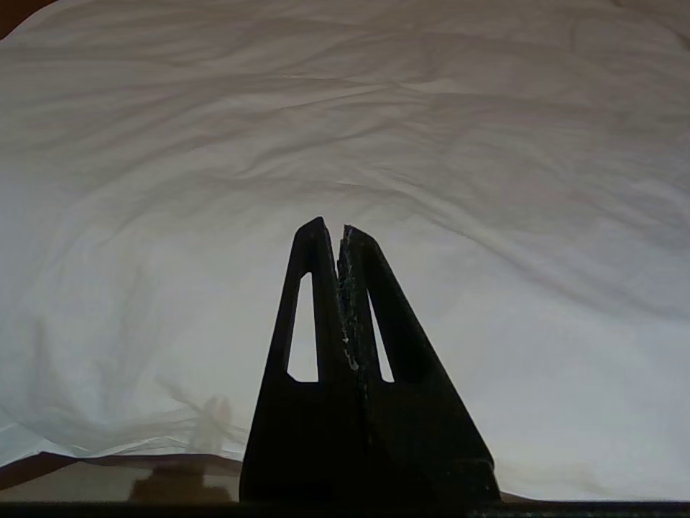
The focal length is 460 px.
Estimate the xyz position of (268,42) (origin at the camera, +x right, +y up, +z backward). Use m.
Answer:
(-0.126, 0.352, -0.747)

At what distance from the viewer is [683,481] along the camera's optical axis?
1.422 feet

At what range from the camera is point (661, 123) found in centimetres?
66.2

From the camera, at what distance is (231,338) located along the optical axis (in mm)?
390

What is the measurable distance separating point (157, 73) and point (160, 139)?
18.5 cm

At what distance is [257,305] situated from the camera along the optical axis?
1.285 feet

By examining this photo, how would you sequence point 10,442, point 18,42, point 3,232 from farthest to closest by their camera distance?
point 18,42 > point 10,442 > point 3,232

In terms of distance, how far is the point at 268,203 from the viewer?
0.436 m

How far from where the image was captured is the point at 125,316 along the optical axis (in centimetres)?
38.6

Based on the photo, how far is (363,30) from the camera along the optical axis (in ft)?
2.768

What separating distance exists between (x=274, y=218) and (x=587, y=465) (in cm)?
35.6

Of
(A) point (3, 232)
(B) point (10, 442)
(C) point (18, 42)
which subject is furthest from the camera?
(C) point (18, 42)

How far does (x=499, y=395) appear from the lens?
0.418m

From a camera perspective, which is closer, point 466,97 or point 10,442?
point 10,442

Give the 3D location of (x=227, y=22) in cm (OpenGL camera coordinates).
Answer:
(-20.7, 41.4, -79.5)

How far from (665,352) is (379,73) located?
0.507 meters

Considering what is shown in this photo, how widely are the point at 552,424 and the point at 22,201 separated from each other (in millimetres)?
516

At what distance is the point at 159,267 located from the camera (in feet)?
1.285

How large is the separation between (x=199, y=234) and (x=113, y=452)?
0.842 feet

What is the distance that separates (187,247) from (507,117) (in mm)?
443

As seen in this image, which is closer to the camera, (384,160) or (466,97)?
(384,160)

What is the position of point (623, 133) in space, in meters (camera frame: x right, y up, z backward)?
(0.350, 0.159, -0.616)
